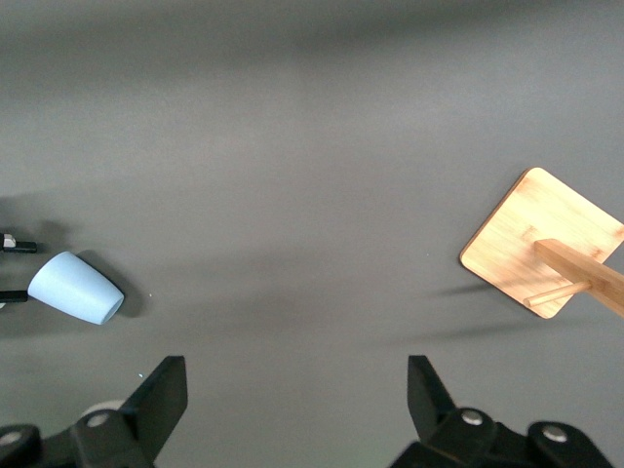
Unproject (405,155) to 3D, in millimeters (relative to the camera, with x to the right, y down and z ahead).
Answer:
(122, -108, 510)

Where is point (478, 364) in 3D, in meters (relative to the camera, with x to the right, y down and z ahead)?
(0.249, 0.196, 0.571)

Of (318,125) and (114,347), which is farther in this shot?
(114,347)

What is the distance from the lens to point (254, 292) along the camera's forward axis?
58.0 cm

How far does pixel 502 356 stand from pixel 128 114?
25.79 inches

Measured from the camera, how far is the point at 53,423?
26.79 inches

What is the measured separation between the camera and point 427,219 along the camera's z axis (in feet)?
1.732

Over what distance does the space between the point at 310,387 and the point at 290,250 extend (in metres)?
0.233

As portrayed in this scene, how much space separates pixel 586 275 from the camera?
1.290ft

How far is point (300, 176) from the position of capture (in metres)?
0.532

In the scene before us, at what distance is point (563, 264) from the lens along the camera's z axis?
0.440 meters

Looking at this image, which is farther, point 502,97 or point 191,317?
point 191,317

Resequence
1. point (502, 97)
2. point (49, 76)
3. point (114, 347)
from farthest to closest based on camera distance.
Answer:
point (114, 347) > point (49, 76) > point (502, 97)

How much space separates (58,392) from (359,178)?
64.5 cm

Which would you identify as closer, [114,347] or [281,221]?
[281,221]

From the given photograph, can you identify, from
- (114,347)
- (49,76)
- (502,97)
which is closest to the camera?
(502,97)

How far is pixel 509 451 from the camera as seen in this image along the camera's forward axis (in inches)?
3.87

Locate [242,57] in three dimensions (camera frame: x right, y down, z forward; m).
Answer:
(-0.097, -0.239, 0.502)

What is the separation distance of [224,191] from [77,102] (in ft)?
0.812

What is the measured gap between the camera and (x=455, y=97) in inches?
19.15

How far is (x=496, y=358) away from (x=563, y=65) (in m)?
0.411

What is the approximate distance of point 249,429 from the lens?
0.641 meters

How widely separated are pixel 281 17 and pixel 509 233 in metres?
0.418
